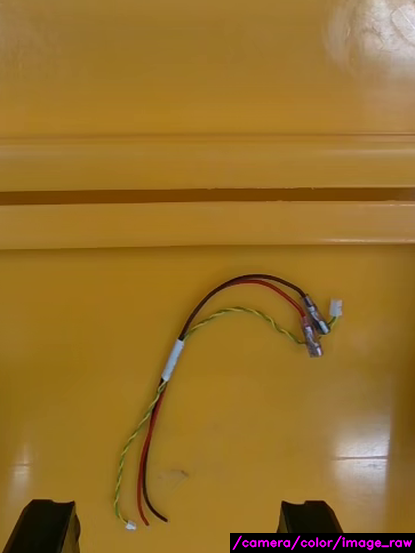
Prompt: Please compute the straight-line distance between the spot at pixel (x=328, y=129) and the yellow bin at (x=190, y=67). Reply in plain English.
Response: approx 69 mm

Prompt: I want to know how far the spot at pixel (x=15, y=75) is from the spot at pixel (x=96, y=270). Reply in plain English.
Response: It's about 93 mm.

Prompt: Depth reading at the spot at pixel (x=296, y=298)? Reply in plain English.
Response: It's 234 mm away.

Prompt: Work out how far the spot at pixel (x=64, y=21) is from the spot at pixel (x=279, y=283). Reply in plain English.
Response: The distance is about 154 mm.

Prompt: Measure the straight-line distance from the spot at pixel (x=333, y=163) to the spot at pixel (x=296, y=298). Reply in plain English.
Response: Straight line: 93 mm.

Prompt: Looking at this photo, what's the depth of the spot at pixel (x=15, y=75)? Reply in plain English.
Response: The camera is 195 mm from the spot at pixel (x=15, y=75).

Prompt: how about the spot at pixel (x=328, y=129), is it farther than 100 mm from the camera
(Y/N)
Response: Y

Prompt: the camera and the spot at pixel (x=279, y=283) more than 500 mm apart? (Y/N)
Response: N

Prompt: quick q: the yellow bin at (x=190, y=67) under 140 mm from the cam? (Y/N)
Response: N

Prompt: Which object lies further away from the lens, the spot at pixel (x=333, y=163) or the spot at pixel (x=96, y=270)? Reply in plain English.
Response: The farther one is the spot at pixel (x=96, y=270).

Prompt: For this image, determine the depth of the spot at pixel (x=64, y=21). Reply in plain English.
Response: Roughly 191 mm.

